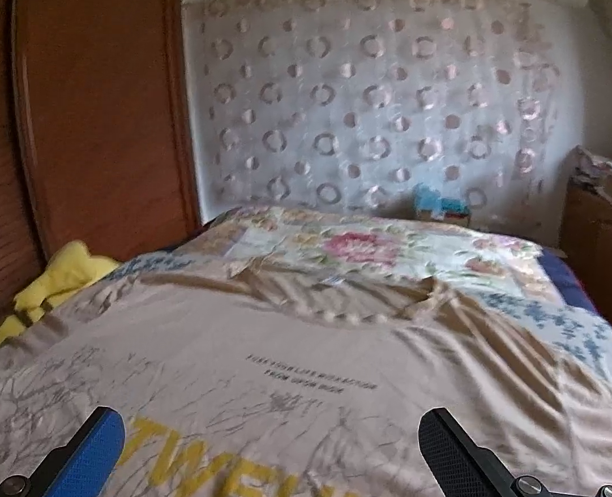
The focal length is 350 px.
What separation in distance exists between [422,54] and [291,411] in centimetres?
209.0

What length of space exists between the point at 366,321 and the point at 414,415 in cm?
12.0

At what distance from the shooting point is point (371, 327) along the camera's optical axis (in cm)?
32.2

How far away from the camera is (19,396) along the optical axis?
0.217 meters

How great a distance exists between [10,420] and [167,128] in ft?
4.231

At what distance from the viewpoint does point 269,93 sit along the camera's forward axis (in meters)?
2.073

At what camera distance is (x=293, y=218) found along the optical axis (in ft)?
5.050

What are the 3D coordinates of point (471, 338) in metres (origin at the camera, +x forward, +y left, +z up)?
(0.295, -0.156, -0.077)

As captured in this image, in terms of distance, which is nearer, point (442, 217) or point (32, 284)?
point (32, 284)

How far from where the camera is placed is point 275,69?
78.72 inches

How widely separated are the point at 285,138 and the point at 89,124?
1392 mm

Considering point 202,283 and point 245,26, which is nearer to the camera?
point 202,283

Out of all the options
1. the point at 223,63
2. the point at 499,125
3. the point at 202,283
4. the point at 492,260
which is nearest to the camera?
the point at 202,283

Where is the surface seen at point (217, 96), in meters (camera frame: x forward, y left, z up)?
(2.153, 0.558, 1.036)

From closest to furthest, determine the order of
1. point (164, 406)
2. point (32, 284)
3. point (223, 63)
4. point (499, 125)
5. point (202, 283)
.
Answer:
point (164, 406)
point (202, 283)
point (32, 284)
point (499, 125)
point (223, 63)

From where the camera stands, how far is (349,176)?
7.012ft

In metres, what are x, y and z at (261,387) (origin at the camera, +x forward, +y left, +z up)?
(0.247, 0.032, -0.103)

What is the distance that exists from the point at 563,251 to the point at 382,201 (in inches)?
47.19

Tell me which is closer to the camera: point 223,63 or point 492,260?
point 492,260

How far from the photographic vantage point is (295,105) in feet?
6.768

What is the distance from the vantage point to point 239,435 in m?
0.204

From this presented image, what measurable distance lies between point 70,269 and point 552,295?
1.324 metres

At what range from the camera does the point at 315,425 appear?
213 mm
